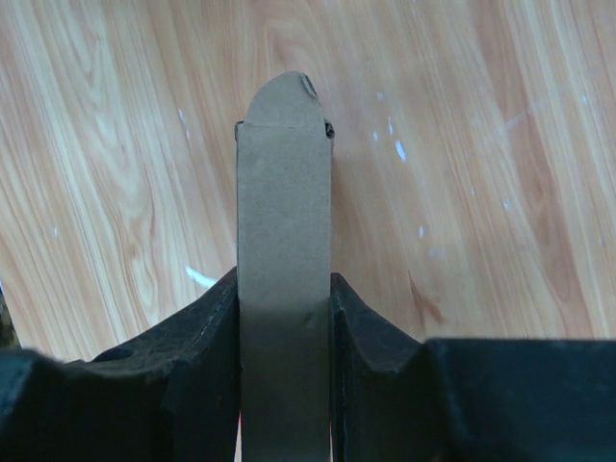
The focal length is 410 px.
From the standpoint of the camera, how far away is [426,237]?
0.192 meters

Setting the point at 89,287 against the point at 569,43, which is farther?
the point at 89,287

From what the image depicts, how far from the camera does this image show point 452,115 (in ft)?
0.612

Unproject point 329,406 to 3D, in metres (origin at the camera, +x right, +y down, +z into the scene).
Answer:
(0.006, 0.048, 0.112)

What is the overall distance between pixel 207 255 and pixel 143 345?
4.72 inches

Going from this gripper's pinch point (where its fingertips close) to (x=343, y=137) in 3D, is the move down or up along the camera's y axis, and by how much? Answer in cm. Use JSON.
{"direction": "up", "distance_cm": 6.0}

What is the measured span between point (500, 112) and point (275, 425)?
0.161m

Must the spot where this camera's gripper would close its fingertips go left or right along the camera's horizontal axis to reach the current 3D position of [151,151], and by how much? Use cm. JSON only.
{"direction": "left", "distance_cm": 6.8}

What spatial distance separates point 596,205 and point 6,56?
0.943ft

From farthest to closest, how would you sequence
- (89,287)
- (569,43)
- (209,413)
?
(89,287), (569,43), (209,413)

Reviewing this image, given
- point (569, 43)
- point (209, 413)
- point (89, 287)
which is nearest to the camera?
point (209, 413)

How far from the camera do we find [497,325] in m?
0.193

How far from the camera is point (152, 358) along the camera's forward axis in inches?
2.83

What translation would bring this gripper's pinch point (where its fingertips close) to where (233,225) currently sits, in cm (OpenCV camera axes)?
(-2.8, -2.0, 4.8)

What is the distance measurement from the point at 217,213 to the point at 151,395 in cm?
14.3

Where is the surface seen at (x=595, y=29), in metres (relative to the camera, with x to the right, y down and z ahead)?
(0.126, -0.088, 0.179)

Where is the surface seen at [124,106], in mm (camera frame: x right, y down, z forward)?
(-88, -60, 196)

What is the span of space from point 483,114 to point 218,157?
123mm

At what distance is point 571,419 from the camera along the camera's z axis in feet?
0.100

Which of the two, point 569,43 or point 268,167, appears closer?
point 268,167

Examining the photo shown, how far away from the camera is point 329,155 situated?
111 mm

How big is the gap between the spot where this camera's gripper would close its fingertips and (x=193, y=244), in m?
0.070

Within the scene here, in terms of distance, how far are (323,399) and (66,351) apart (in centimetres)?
16.1

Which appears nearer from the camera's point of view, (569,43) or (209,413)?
(209,413)

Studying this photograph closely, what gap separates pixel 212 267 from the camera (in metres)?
0.200

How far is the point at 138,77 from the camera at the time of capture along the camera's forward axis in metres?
0.195

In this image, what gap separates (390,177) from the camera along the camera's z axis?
0.191 meters
